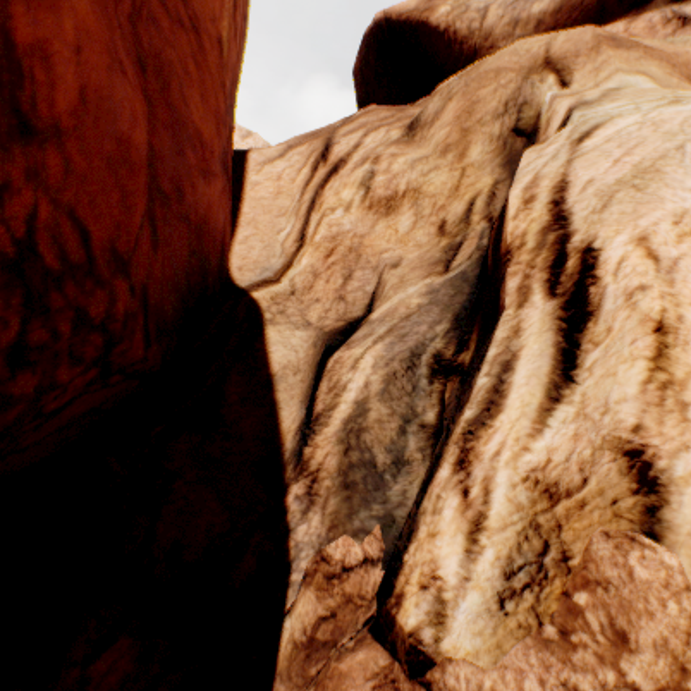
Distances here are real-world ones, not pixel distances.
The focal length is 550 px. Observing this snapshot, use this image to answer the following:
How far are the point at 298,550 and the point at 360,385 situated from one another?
149cm

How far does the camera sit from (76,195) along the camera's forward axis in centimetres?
366

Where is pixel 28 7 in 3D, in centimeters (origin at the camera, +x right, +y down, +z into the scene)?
(-148, -160, 281)

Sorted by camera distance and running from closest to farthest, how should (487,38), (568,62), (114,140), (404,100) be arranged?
1. (114,140)
2. (568,62)
3. (487,38)
4. (404,100)

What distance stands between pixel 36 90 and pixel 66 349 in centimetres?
175

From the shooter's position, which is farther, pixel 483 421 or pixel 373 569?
pixel 373 569

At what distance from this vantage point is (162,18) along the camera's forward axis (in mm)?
4496

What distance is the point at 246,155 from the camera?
7.96 metres

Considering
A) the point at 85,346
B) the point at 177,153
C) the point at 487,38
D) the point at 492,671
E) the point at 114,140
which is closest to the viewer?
the point at 492,671

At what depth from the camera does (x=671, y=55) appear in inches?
272

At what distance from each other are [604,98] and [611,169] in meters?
2.31

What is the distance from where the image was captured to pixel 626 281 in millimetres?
3151

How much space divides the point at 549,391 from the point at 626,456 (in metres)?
0.57

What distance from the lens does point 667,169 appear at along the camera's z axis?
3.61 metres

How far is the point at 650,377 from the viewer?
2976 millimetres

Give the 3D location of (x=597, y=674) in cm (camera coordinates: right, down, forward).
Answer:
(128, 167, 263)

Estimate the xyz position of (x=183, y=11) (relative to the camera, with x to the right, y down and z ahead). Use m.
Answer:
(-1.31, -2.77, 4.78)

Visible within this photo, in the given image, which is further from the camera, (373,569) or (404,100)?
(404,100)

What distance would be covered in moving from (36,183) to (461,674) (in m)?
3.65

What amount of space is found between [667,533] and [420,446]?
2.32 metres

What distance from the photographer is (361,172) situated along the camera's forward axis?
22.1 feet

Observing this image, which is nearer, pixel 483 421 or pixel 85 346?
pixel 483 421
